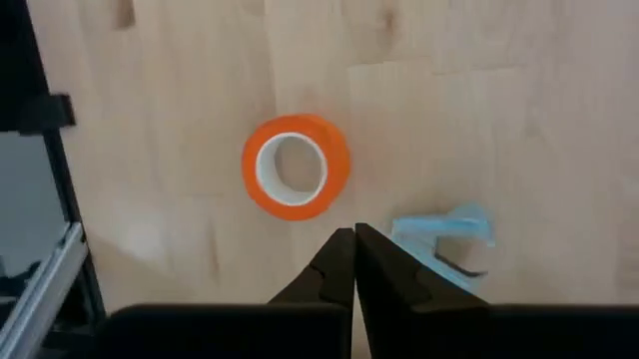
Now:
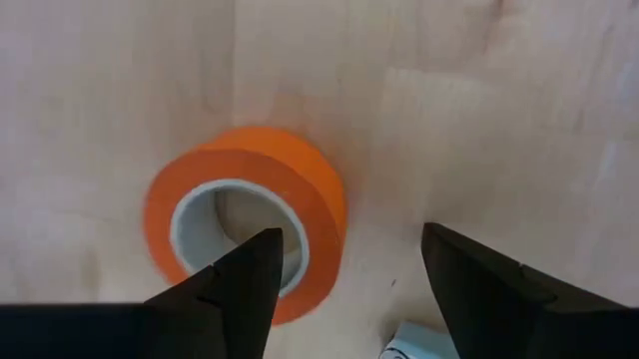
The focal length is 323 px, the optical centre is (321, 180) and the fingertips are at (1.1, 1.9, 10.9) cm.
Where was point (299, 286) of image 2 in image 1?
[322, 190]
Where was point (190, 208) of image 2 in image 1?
[264, 154]
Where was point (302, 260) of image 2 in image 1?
[322, 176]
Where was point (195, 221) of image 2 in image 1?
[267, 168]
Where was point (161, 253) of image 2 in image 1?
[251, 185]
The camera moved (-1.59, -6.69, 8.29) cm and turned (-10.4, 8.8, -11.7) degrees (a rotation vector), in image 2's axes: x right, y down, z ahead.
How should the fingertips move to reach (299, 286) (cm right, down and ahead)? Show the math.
In image 1: (322, 190)
Lens distortion: small
Without the rotation = (322, 190) rotated by (10.4, -8.8, 11.7) degrees = (276, 126)
Disparity in y = 126 − 286 = -160 px
Pixels from centre = 126 − 180 = -54 px
Depth = (focal length × move down − pixels from centre × move ahead) ÷ disparity = (323 × (-6.69) − (-54) × 8.29) ÷ (-160) = (-2160.87 − (-447.66)) ÷ (-160) = -1713.21 ÷ (-160) = 10.7 cm
Right of the camera = (x − centre x) × depth ÷ focal length = (299 − 321) × 10.7 ÷ 323 = -0.7 cm
Down from the camera = (y − centre y) × depth ÷ focal length = (286 − 180) × 10.7 ÷ 323 = 3.5 cm
From the fingertips = (right, down, depth) − fingertips = (-0.7, 3.5, 10.7) − (1.1, 1.9, 10.9) = (-1.8, 1.6, -0.2) cm
Is that point where the fingertips would close? maybe
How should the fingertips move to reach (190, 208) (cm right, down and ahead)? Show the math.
In image 1: (264, 154)
Lens distortion: small
Without the rotation = (264, 154) rotated by (10.4, -8.8, 11.7) degrees = (221, 74)
Disparity in y = 74 − 208 = -134 px
Pixels from centre = 74 − 180 = -106 px
Depth = (focal length × move down − pixels from centre × move ahead) ÷ disparity = (323 × (-6.69) − (-106) × 8.29) ÷ (-134) = (-2160.87 − (-878.74)) ÷ (-134) = -1282.13 ÷ (-134) = 9.6 cm
Right of the camera = (x − centre x) × depth ÷ focal length = (190 − 321) × 9.6 ÷ 323 = -3.9 cm
Down from the camera = (y − centre y) × depth ÷ focal length = (208 − 180) × 9.6 ÷ 323 = 0.8 cm
From the fingertips = (right, down, depth) − fingertips = (-3.9, 0.8, 9.6) − (1.1, 1.9, 10.9) = (-5.0, -1.1, -1.3) cm
Is that point where the fingertips would close? maybe
